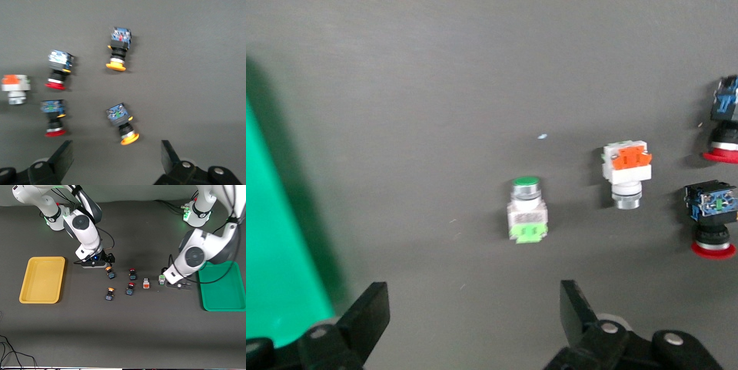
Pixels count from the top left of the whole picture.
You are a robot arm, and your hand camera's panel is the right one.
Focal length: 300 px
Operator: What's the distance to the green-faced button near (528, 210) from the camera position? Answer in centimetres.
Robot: 29.7 centimeters
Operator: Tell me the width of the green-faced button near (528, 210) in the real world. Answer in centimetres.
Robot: 3.9 centimeters
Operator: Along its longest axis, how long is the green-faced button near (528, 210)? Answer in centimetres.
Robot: 6.8 centimeters
